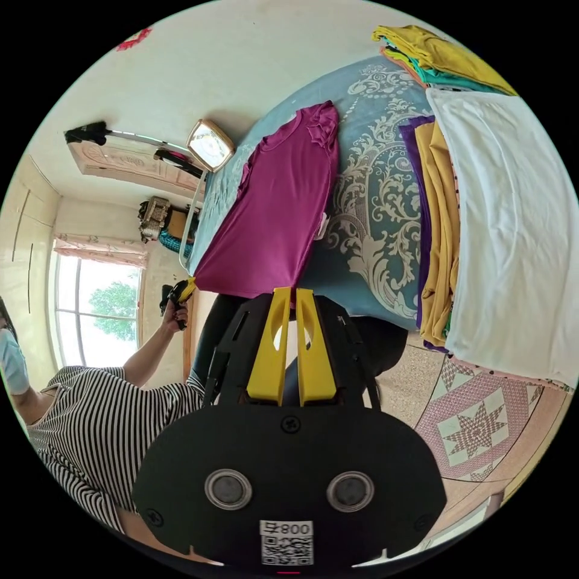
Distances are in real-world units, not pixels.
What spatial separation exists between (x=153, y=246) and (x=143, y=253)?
0.26m

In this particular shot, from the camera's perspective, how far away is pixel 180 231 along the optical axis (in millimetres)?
2377

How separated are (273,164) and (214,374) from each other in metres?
0.69

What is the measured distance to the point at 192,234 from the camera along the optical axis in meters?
2.48

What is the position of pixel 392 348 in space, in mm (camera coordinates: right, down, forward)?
(232, 127, 341)

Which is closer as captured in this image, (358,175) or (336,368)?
(336,368)

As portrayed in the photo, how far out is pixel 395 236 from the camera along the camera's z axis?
23.4cm

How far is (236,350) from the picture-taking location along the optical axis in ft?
0.24

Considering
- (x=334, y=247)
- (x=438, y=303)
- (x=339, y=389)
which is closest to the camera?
(x=339, y=389)

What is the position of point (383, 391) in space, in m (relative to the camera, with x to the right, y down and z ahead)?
(0.473, 0.502, 0.718)

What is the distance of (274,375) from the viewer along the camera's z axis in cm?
6.6

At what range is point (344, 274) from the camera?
29.6 cm

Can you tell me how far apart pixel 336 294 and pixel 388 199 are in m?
0.20

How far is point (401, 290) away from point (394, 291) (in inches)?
0.46

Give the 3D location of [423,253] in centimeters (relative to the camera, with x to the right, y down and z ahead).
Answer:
(18.7, -5.9, 19.5)

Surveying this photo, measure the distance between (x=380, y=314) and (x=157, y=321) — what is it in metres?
4.07

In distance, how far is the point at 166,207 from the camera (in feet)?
6.62

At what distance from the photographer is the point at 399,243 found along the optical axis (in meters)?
0.23

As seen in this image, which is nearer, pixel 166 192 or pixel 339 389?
pixel 339 389

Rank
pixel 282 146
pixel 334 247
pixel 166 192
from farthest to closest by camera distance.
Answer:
1. pixel 166 192
2. pixel 282 146
3. pixel 334 247

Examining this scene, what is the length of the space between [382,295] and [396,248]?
0.08 meters

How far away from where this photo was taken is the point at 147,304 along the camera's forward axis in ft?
8.99

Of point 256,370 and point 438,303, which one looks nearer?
point 256,370
